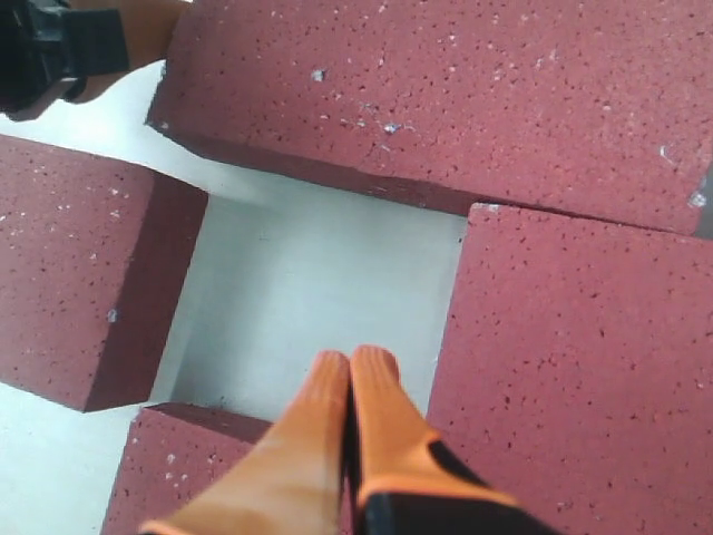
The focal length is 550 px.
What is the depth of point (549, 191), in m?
0.218
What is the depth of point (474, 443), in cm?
20.8
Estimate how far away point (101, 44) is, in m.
0.220
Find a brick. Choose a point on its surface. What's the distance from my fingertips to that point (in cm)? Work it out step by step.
Where the fingertips would meet: pixel (353, 390), depth ≈ 12.0 cm
Brick: pixel (100, 231), depth ≈ 27.2 cm
Ahead = object depth - fingertip depth = 27.2 - 12.0 = 15.2 cm
Right of the fingertips ≈ -12.5 cm
Down from the fingertips ≈ -3.8 cm
Straight-line distance = √(ahead² + right² + down²) = √(15.2² + (-12.5)² + (-3.8)²) = 20.0 cm
